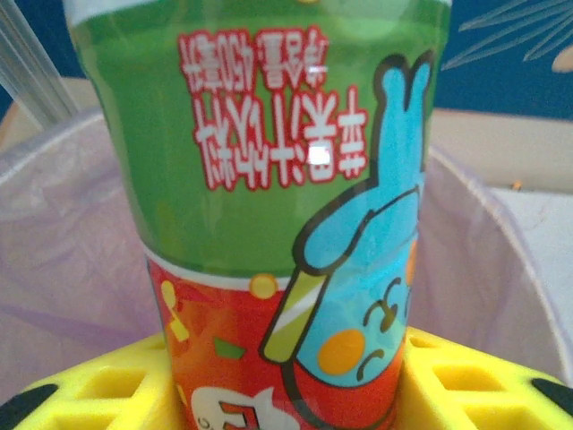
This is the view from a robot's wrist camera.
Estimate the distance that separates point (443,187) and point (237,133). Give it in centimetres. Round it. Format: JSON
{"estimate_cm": 17}
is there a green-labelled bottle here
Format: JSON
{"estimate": true}
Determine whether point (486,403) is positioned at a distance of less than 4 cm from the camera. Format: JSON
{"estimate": false}
